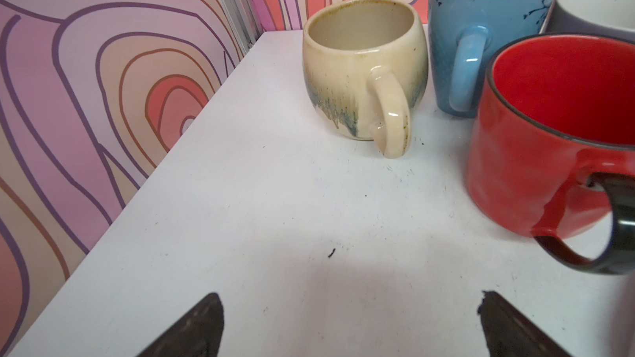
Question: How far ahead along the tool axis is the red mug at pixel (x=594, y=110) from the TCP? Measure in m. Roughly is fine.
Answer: approximately 0.09 m

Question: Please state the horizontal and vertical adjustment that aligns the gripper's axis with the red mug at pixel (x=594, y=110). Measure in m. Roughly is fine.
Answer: right 0.15 m and up 0.04 m

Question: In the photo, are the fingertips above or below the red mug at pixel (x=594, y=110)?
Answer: below

